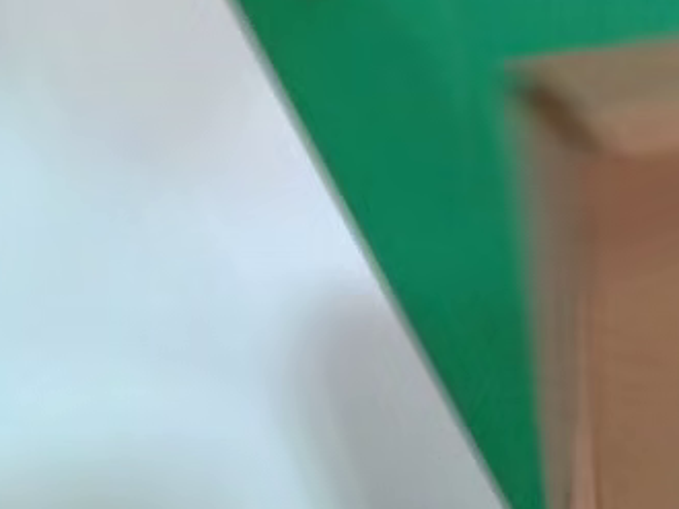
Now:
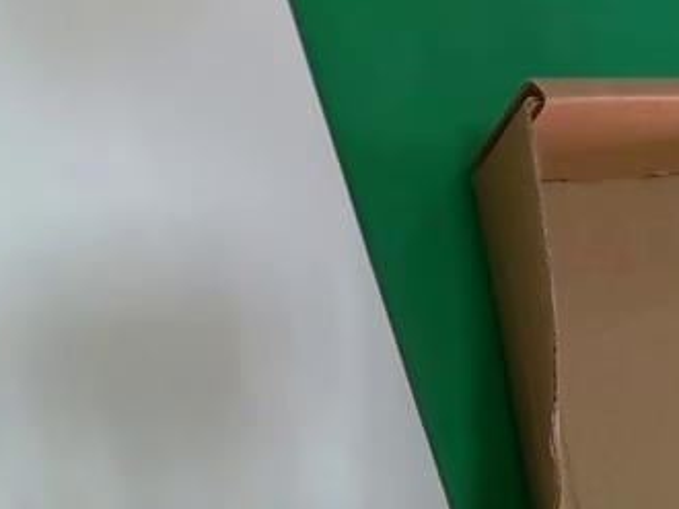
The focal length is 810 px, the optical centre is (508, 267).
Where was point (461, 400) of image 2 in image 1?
[447, 349]
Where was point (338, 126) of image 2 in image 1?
[338, 193]
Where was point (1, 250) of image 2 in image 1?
[155, 283]
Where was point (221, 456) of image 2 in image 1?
[305, 390]
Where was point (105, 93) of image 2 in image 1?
[196, 189]
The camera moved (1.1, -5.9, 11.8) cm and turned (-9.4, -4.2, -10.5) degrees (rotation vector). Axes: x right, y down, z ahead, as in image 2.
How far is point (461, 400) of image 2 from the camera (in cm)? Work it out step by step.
In image 1: (447, 349)
Lens distortion: small
Without the rotation = (447, 349) rotated by (9.4, 4.2, 10.5) degrees = (505, 209)
Parallax in y = 209 − 400 = -191 px
Pixels from centre = 209 − 267 = -58 px
Depth = (focal length × move down − pixels from centre × move ahead) ÷ parallax = (810 × (-5.9) − (-58) × 11.8) ÷ (-191) = (-4779 − (-684.4)) ÷ (-191) = -4094.6 ÷ (-191) = 21.4 cm
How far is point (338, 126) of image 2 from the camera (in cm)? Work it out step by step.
In image 1: (338, 193)
Lens distortion: small
Without the rotation = (338, 193) rotated by (9.4, 4.2, 10.5) degrees = (423, 33)
Parallax in y = 33 − 126 = -93 px
Pixels from centre = 33 − 267 = -234 px
Depth = (focal length × move down − pixels from centre × move ahead) ÷ parallax = (810 × (-5.9) − (-234) × 11.8) ÷ (-93) = (-4779 − (-2761.2)) ÷ (-93) = -2017.8 ÷ (-93) = 21.7 cm
